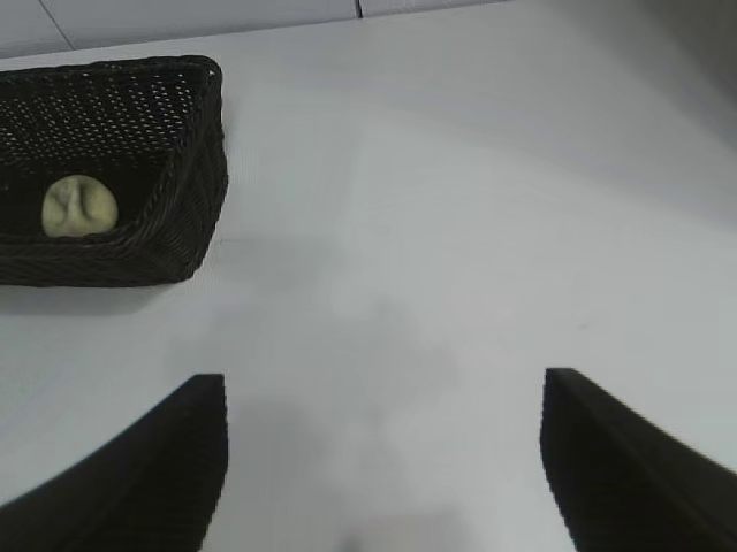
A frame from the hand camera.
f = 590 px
1. I'm trying to tell which is farther from the camera, point (107,411) or point (123,23).
point (123,23)
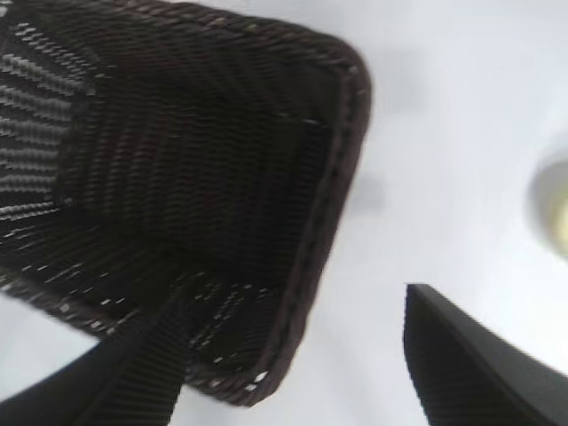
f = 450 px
2. I'm trying to tell which is farther from the camera, point (452,231) or point (53,349).
point (53,349)
